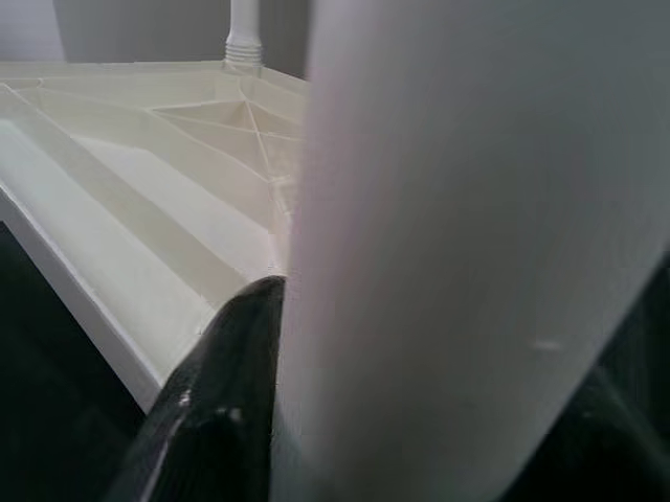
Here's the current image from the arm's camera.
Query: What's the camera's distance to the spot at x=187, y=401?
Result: Approximately 5.6 centimetres.
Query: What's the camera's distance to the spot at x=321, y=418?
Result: Approximately 5.7 centimetres.
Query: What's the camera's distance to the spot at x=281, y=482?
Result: Approximately 6.1 centimetres.
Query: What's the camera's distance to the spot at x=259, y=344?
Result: Approximately 6.2 centimetres.
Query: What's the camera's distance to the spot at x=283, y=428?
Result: Approximately 6.0 centimetres.
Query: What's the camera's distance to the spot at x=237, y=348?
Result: Approximately 6.1 centimetres.
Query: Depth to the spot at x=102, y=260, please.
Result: Approximately 13.9 centimetres.
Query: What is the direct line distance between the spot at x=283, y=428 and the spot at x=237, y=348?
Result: Approximately 1.3 centimetres.
